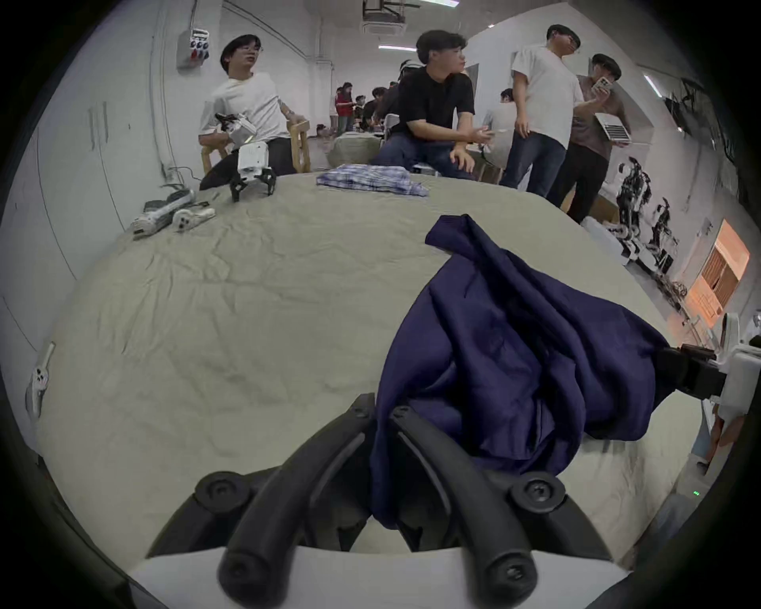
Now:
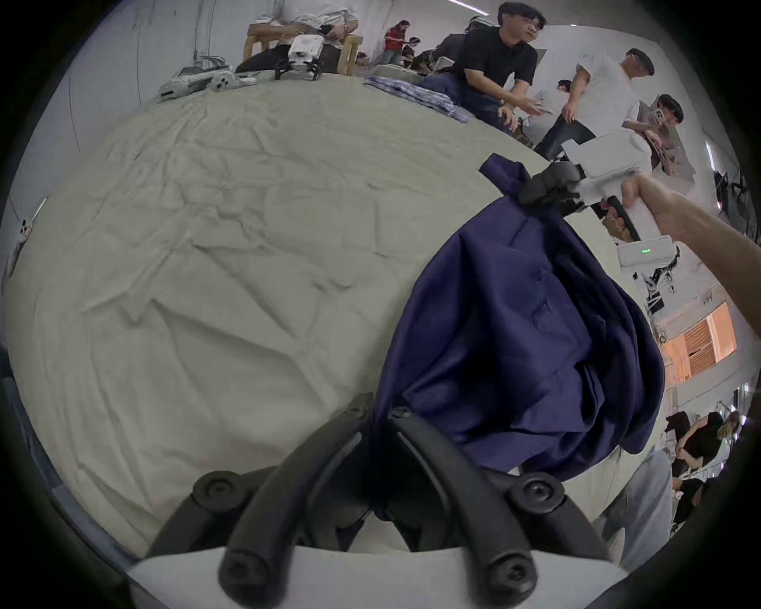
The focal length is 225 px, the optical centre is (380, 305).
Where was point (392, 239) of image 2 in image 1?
hidden
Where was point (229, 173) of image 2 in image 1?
[208, 397]
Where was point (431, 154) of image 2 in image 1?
[389, 292]
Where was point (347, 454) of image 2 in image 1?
on the gripper
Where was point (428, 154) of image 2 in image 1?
[385, 297]
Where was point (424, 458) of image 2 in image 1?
on the gripper
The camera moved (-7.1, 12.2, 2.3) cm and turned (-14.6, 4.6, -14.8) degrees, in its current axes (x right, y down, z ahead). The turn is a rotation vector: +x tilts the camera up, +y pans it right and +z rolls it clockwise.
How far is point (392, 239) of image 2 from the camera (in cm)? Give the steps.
Same point in image 1: hidden, so can't triangulate
Estimated depth ≈ 16.1 cm
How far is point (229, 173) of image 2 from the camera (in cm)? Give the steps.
Same point in image 1: (208, 397)
Lens distortion: too large to triangulate
Estimated depth ≈ 15.4 cm
